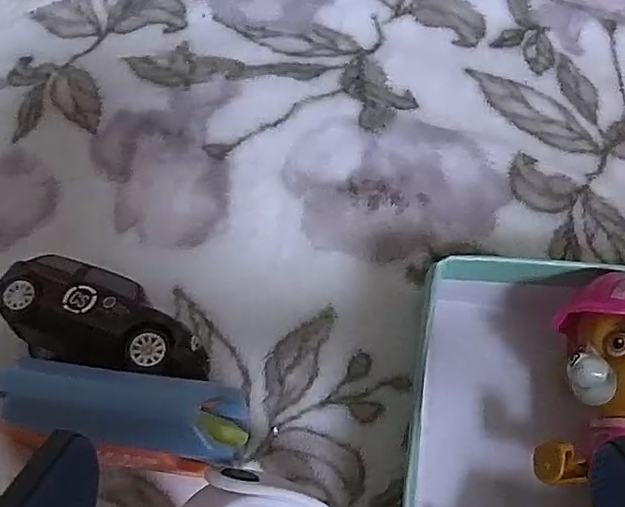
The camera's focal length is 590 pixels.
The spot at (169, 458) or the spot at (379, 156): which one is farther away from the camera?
the spot at (379, 156)
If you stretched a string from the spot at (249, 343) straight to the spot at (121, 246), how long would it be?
5.8 cm
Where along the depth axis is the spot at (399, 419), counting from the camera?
17.6 cm
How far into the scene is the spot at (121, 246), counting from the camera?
20.0 cm
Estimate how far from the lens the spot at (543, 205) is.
20.4 cm
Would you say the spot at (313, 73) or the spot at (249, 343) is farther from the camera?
the spot at (313, 73)
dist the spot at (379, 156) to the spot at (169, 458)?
12.7 cm
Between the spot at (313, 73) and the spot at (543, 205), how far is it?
10.2 cm
